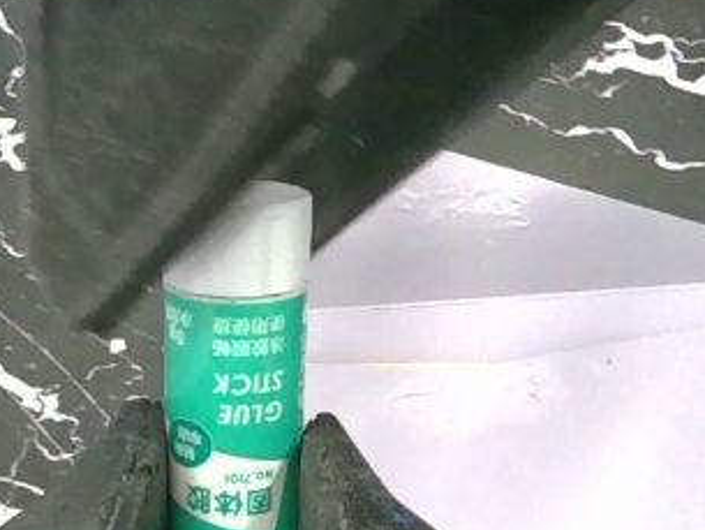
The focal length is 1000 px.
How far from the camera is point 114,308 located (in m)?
0.111

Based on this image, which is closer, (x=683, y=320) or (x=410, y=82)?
(x=410, y=82)

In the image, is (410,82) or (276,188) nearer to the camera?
(276,188)

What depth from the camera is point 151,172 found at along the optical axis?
0.335 feet

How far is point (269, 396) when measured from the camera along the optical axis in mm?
128

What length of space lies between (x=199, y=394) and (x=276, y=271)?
1.9 cm

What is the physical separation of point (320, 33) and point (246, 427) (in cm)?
5.8

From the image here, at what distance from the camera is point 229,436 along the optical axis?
12.8cm

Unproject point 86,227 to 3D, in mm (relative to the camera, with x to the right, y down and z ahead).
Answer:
(-29, -4, 107)

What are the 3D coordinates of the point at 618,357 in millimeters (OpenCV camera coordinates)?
(97, 34, 378)

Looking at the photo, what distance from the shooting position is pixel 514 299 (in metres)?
0.388

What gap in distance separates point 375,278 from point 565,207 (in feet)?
0.258

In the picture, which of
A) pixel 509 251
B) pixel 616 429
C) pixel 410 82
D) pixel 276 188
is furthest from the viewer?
pixel 509 251

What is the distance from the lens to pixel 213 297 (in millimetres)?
124

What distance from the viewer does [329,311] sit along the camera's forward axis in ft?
1.281

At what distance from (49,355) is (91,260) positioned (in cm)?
30.2

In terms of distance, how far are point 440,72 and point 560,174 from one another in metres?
0.266

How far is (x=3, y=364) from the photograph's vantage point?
39.2 cm

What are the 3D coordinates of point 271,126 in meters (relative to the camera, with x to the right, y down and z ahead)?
(-0.008, -0.013, 0.096)

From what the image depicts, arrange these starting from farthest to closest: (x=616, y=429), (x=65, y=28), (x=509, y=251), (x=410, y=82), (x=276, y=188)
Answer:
(x=509, y=251) → (x=616, y=429) → (x=410, y=82) → (x=276, y=188) → (x=65, y=28)

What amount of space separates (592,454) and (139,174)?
0.294 m

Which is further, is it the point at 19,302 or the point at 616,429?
the point at 19,302

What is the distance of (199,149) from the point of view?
99mm
